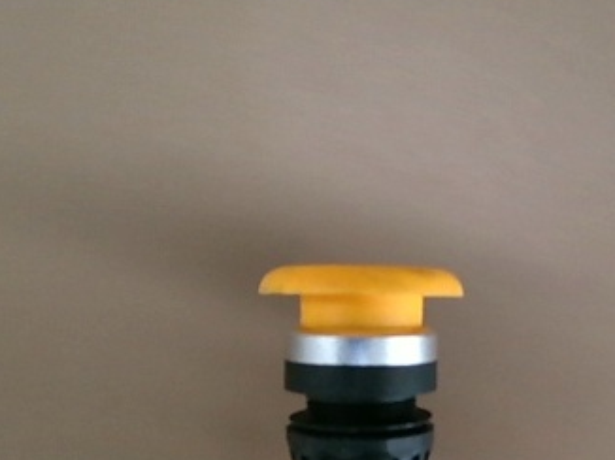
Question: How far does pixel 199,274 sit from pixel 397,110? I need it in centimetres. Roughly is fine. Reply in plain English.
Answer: Close to 11 cm.

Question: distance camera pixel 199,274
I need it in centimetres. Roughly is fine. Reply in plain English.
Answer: Approximately 32 cm.

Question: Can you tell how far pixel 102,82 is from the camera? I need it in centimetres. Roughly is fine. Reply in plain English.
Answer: 32 cm, roughly.

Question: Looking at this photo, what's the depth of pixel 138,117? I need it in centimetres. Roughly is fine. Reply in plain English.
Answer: Around 32 cm.

